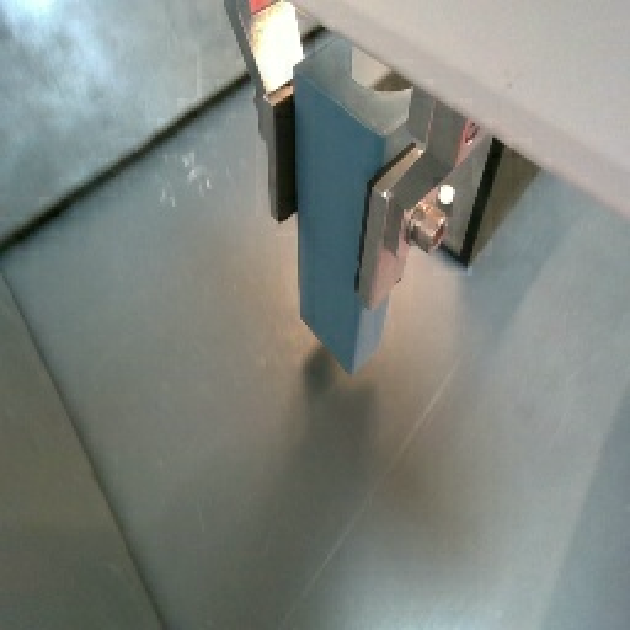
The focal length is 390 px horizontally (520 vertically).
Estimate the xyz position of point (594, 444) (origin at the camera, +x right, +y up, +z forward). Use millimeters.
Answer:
(137, -45, 182)

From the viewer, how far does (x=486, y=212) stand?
0.208m

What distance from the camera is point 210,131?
311mm

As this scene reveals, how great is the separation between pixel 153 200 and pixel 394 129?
21.6 cm

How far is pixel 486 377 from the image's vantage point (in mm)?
200

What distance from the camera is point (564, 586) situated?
155mm

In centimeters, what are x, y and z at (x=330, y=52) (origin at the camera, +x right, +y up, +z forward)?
(0.8, 6.5, 12.6)

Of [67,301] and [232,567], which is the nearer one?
[232,567]

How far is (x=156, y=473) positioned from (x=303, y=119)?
0.139 meters

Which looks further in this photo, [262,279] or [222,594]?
[262,279]

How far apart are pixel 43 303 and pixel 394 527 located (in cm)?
22.4

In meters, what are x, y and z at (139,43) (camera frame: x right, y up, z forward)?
(-0.128, 0.157, 0.290)

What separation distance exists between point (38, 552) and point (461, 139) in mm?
174

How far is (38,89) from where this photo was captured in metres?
0.260

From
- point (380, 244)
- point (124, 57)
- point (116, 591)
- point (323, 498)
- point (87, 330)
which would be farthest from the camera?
point (124, 57)

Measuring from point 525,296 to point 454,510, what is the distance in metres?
0.109

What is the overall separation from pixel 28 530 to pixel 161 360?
0.085m

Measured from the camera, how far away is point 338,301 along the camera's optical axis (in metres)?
0.164

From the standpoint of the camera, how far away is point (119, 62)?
0.931 feet

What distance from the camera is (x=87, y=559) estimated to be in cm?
14.8

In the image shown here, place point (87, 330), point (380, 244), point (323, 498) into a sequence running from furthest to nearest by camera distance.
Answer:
1. point (87, 330)
2. point (323, 498)
3. point (380, 244)

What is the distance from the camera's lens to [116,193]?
280mm

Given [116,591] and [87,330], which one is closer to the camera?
[116,591]
